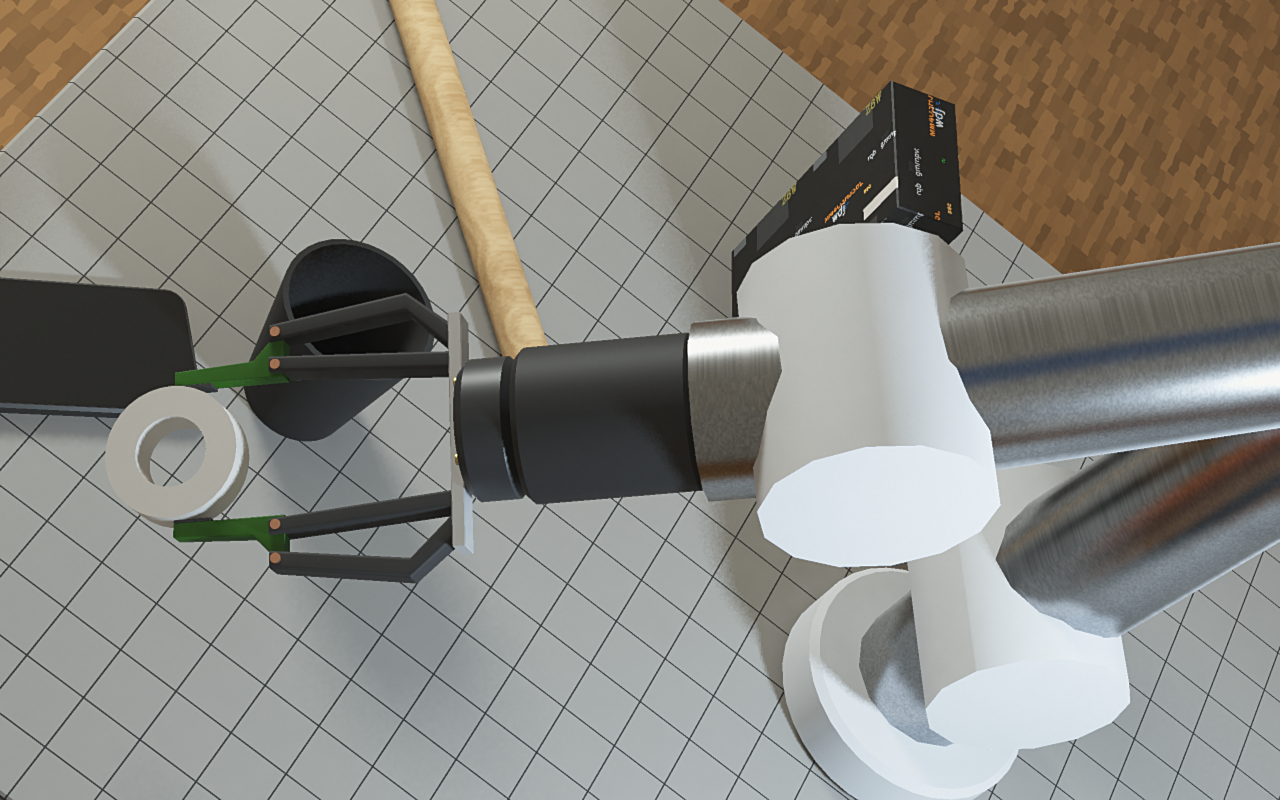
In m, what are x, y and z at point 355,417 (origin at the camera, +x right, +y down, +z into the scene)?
(-0.144, 0.009, 1.411)

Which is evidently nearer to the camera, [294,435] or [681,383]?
[681,383]

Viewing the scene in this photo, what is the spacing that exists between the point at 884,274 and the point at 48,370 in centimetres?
42.0

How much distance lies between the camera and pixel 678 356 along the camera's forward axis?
3.837 ft

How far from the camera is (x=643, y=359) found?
1172 mm

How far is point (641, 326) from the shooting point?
1536mm

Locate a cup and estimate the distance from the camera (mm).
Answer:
[322, 290], 1380 mm

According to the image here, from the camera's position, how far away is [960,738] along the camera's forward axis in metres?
1.394

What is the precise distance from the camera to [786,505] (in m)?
1.147

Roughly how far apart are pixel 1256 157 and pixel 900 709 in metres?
1.864

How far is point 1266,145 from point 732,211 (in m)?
1.694

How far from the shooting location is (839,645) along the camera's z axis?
1.441m

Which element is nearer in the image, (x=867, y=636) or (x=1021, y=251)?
(x=867, y=636)

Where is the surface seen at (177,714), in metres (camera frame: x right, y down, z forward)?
(-0.211, 0.144, 1.277)

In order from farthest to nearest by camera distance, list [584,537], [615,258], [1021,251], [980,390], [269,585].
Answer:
[1021,251] > [615,258] > [584,537] > [269,585] > [980,390]

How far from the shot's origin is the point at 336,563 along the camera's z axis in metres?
1.193

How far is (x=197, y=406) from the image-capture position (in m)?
1.222

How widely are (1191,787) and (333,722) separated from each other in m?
0.518
